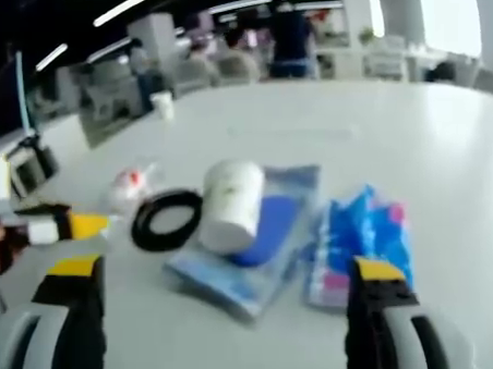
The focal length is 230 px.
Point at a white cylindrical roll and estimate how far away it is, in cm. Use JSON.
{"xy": [235, 183], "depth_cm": 22.7}
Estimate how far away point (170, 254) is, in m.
0.251
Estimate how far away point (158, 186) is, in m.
0.396
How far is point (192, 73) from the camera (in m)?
2.890
